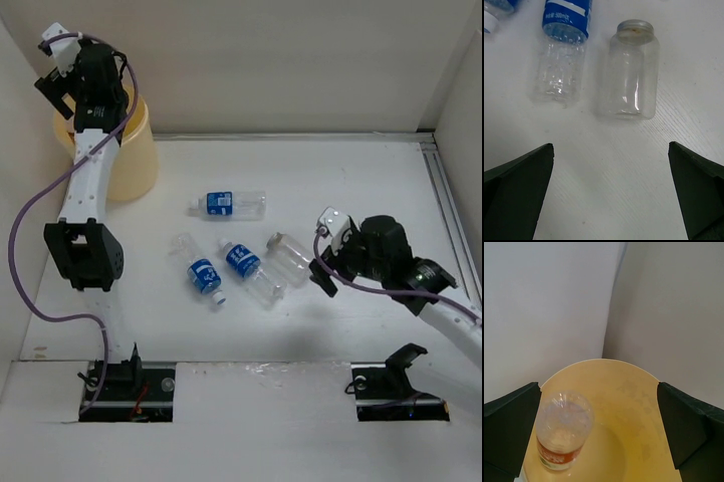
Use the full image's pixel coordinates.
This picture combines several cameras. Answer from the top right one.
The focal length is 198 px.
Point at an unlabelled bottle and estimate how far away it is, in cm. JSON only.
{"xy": [629, 75], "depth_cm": 31.4}
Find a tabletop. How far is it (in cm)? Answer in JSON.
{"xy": [717, 75], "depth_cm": 32.8}
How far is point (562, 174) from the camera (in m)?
0.30
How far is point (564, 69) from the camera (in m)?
0.31
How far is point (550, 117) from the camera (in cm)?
30.0
